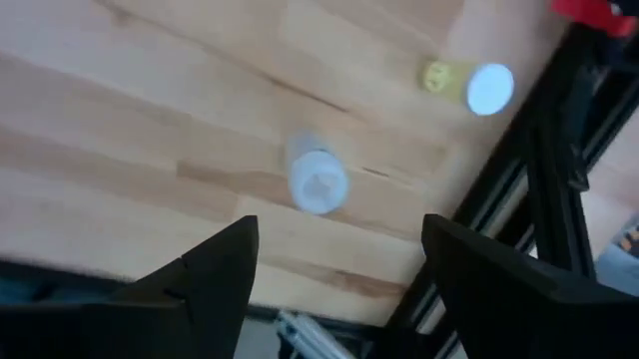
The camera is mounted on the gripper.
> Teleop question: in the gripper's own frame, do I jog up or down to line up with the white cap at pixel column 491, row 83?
up
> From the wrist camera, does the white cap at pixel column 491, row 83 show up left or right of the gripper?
right
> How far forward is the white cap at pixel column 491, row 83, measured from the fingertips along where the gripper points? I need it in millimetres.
79
